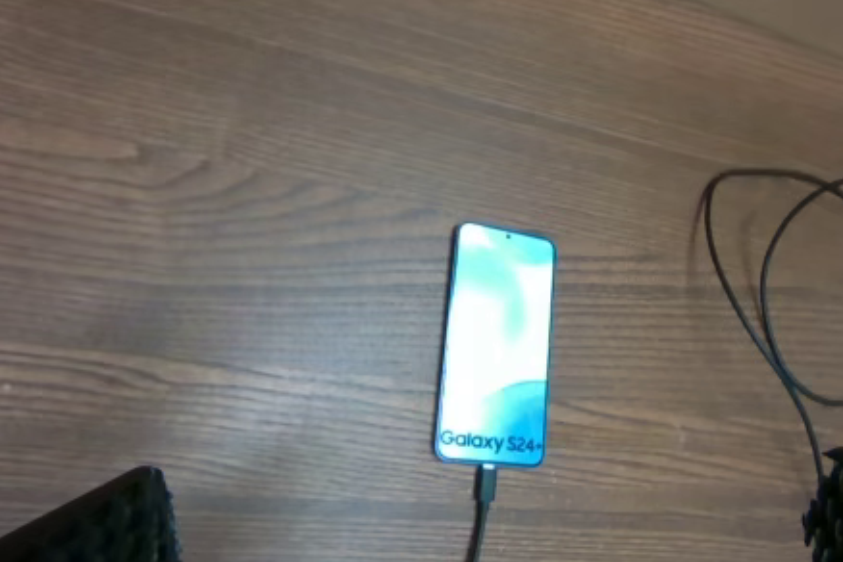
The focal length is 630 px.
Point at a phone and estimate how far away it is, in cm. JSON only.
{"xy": [501, 285], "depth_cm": 42.9}
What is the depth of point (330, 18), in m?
0.435
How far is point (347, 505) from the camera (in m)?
0.368
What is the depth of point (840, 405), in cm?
53.5
